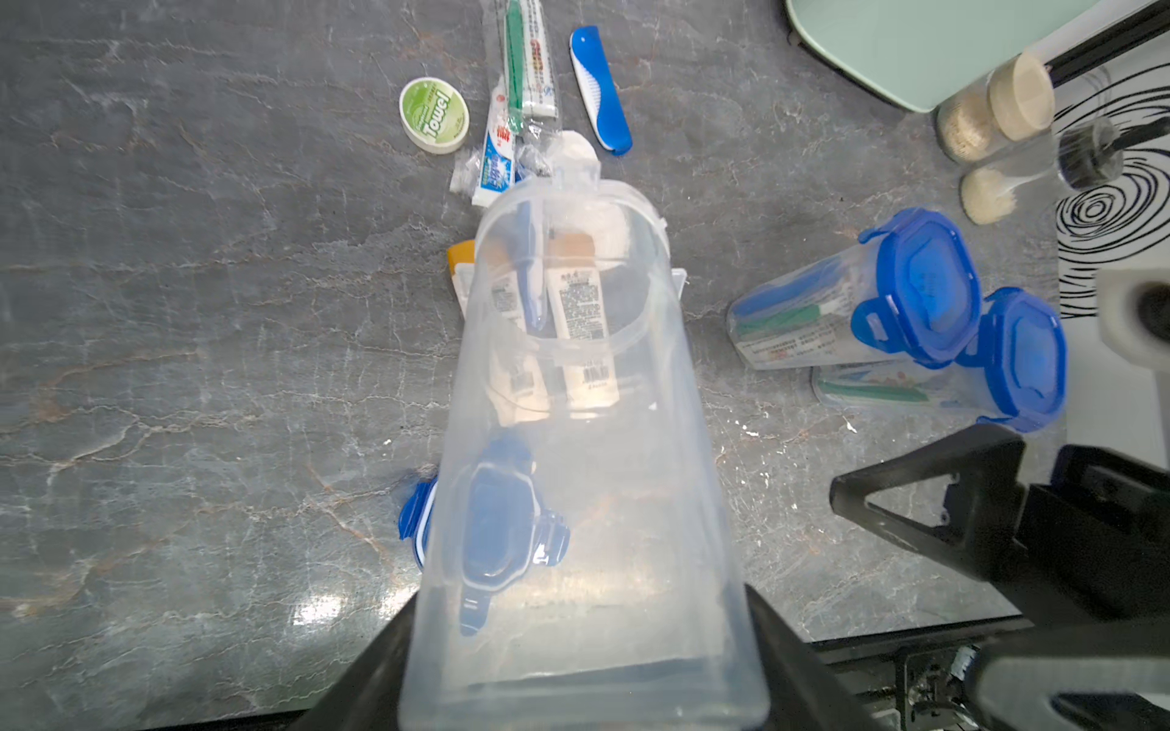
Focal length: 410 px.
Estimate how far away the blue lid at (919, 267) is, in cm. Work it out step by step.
Physical size ≈ 8.4 cm
Endpoints: (911, 357), (925, 209)
Apparent size = √((925 − 911)² + (357 − 209)²) = 149 px
Depth = focal length × physical size ÷ apparent size = 410 × 8.4 ÷ 149 = 23.1 cm
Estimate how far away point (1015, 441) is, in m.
0.175
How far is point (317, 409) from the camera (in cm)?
25.4
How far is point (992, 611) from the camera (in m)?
0.468
